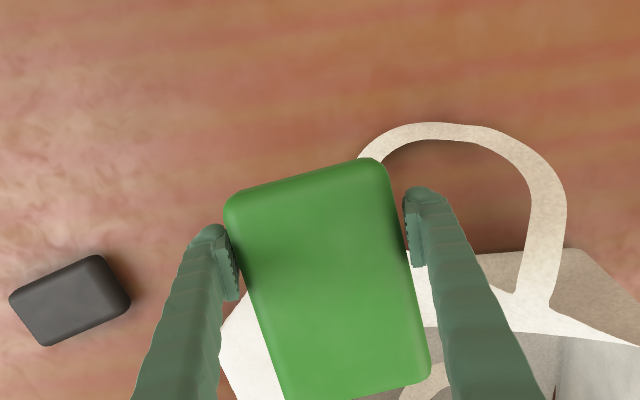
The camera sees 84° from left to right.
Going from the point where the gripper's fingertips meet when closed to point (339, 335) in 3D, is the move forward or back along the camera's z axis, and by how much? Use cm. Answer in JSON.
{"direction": "back", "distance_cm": 2.0}

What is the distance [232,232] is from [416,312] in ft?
0.393

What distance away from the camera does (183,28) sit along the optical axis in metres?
0.366

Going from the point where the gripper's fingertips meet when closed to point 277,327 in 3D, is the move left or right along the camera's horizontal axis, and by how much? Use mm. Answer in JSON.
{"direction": "left", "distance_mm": 25}

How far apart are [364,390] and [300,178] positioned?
0.455 ft

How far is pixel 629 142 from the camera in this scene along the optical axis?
1.320ft

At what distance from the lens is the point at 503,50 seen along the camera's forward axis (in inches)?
14.82

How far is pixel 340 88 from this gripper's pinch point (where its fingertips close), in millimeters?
210

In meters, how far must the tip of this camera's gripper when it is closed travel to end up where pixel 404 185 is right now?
0.207

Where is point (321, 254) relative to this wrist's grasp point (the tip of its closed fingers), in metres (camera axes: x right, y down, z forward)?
(0.001, 0.008, -0.031)

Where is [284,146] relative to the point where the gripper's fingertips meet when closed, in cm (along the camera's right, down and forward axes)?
(-3.9, -8.3, 16.5)

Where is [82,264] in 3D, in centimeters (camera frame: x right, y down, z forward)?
(-26.7, 7.3, 39.9)

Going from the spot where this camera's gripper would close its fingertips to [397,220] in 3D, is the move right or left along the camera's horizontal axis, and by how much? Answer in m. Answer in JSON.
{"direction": "right", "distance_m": 0.045}

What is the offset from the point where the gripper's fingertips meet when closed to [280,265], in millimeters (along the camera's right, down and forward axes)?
(-22, 14, -30)

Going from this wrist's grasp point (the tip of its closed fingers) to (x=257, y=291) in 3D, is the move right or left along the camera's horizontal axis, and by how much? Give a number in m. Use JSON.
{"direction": "left", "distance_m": 0.036}

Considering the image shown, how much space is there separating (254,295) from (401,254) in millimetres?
89

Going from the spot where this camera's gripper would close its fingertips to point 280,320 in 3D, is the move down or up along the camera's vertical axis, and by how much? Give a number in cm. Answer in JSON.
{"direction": "down", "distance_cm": 4.8}

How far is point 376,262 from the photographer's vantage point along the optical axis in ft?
0.667

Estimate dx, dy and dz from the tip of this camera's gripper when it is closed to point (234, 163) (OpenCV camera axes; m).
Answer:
(-0.096, -0.065, 0.168)

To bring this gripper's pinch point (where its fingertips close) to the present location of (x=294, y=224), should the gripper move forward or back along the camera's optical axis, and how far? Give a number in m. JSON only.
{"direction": "back", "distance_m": 0.035}
